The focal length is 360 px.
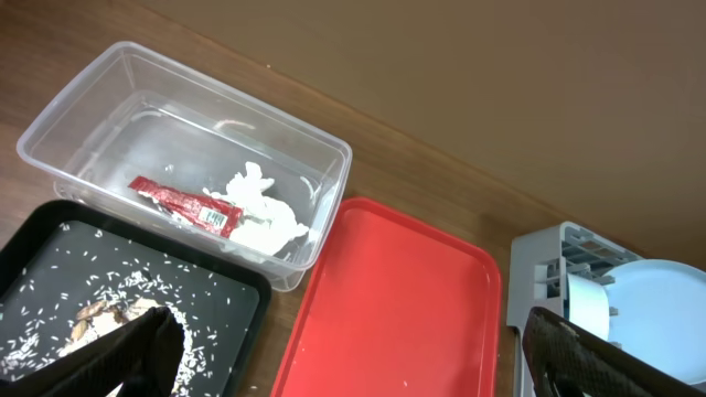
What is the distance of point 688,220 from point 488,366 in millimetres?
500

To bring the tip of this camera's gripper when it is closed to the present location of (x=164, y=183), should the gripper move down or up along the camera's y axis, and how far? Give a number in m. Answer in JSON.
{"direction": "up", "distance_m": 0.054}

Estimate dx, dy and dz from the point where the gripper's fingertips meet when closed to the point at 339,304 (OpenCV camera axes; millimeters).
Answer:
(-18, 110, 392)

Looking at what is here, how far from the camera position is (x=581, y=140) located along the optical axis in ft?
1.895

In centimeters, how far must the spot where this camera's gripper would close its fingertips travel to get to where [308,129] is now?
39.5

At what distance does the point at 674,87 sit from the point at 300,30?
52.4 centimetres

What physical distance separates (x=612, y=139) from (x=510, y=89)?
0.190 m

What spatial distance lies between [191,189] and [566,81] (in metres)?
0.541

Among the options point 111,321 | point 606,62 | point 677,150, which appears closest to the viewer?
point 111,321

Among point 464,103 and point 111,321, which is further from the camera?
point 464,103

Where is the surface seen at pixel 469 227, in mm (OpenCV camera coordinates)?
(202, 50, 622)

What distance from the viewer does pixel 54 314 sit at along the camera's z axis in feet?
1.241

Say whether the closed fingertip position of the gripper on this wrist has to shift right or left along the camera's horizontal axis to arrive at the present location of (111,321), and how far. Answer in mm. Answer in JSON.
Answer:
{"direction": "left", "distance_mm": 254}

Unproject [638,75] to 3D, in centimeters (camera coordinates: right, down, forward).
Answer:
(37.9, -16.5, 47.1)

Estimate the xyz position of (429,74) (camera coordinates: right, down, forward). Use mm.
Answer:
(117, -192, 550)

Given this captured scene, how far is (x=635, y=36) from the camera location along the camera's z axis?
1.420 feet

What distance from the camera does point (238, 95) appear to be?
45.4cm

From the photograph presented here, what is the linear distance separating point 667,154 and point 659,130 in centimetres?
6.1

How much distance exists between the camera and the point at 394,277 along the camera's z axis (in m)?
0.532

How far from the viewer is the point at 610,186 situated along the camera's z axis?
64.5 cm

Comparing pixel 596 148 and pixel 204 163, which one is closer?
pixel 204 163

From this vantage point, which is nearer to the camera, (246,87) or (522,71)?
(522,71)

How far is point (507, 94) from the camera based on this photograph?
543 millimetres

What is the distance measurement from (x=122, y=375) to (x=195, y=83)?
0.450 metres

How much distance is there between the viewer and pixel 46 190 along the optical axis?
1.385 feet

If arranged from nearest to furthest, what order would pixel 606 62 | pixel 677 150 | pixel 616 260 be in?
1. pixel 606 62
2. pixel 677 150
3. pixel 616 260

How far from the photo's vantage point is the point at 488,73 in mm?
523
